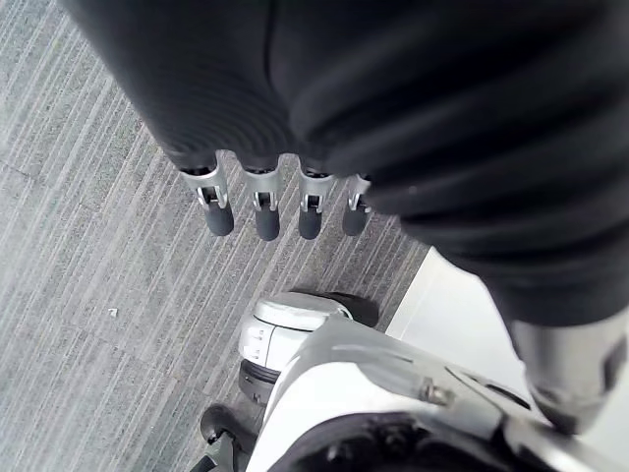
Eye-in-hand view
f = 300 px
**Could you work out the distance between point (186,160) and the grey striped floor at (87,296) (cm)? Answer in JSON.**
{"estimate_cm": 61.4}

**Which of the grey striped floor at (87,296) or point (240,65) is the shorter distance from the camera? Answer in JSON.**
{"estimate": "point (240,65)"}

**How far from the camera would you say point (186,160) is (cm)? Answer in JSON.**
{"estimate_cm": 10.5}

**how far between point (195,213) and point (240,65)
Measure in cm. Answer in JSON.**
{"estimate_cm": 54.7}

